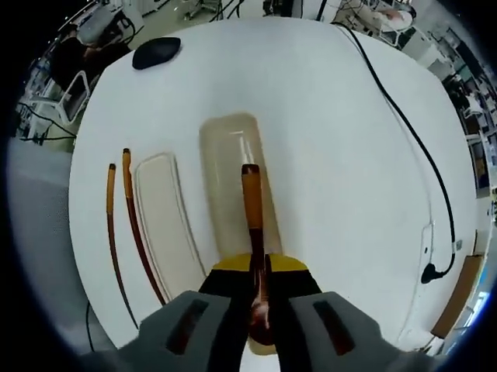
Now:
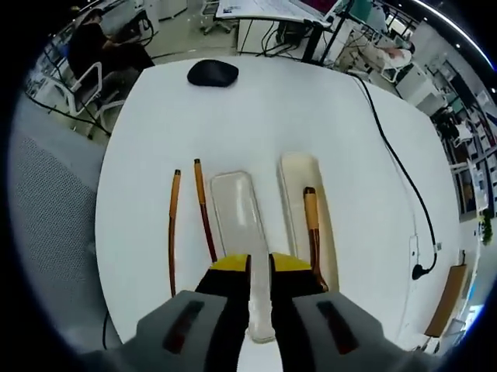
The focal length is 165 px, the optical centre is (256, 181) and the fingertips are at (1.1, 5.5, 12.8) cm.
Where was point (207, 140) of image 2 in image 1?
[143, 123]
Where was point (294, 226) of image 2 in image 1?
[218, 208]
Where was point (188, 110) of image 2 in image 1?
[129, 97]
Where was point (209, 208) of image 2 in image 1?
[135, 201]
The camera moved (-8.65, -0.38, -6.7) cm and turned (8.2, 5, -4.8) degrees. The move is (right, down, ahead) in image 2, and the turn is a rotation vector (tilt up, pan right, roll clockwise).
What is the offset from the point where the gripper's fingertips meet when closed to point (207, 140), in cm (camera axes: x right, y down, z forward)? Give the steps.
In image 1: (143, 123)
Lens distortion: too large to triangulate
Depth ~ 22.2 cm
Right of the camera ~ -7.0 cm
Down from the camera ~ -5.8 cm
From the fingertips = (right, down, depth) - fingertips = (-7.0, -5.8, 22.2) - (1.1, 5.5, 12.8) = (-8.1, -11.3, 9.4) cm
Between the fingers? no
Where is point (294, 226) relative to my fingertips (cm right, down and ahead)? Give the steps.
In image 1: (218, 208)
Lens distortion: small
Corrected for the turn = (218, 208) rotated by (-8.2, -5, 4.8) degrees = (198, 230)
Shift in x = 198 - 294 = -96 px
Pixels from centre = 198 - 256 = -58 px
Depth = (focal length * move right - pixels from centre * move ahead) / shift = (165 * (-8.65) - (-58) * (-6.7)) / (-96) = (-1427.25 - 388.6) / (-96) = -1815.85 / (-96) = 18.9 cm
Right of the camera ~ 4.6 cm
Down from the camera ~ 5.5 cm
From the fingertips = (right, down, depth) - fingertips = (4.6, 5.5, 18.9) - (1.1, 5.5, 12.8) = (3.5, 0.0, 6.1) cm
Between the fingers? no
